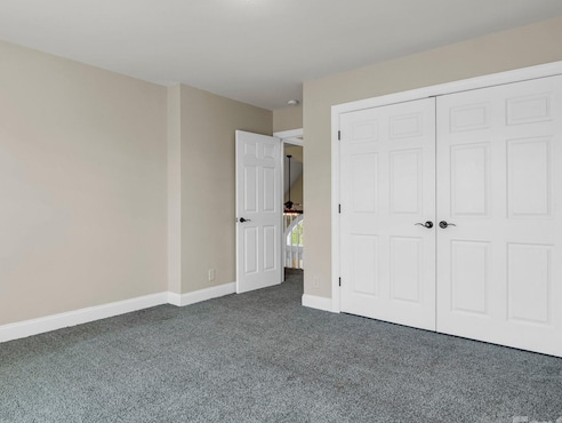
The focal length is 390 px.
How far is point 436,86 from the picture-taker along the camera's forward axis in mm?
3394

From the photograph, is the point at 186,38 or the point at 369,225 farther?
the point at 369,225

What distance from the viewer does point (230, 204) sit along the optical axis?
4894 millimetres

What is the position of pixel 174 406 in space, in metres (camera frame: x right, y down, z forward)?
(-0.60, 1.09, 2.14)

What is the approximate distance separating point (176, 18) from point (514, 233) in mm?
3033

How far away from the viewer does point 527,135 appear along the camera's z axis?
3006mm

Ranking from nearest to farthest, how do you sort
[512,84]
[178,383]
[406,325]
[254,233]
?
[178,383] < [512,84] < [406,325] < [254,233]

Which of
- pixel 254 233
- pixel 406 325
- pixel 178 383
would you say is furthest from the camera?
pixel 254 233

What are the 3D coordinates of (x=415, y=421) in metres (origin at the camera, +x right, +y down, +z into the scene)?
(0.70, 1.09, 2.05)

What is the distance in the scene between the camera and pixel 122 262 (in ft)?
13.1

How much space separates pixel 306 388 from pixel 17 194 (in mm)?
2800

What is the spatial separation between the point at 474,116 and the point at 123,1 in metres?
2.80

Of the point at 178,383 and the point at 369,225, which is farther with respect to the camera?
the point at 369,225

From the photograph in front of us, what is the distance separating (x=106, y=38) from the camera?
3.05 meters

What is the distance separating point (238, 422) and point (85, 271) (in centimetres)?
242

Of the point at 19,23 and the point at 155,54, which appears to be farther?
the point at 155,54

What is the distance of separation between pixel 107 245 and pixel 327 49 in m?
2.82

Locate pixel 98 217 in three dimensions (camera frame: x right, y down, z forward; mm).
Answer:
(-1819, 63, 3768)

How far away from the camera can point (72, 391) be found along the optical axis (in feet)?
7.53

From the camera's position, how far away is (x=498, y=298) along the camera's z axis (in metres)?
3.15

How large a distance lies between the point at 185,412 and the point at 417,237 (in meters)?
2.43

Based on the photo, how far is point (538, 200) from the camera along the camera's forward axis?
2973 mm

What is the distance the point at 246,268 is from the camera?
16.1ft
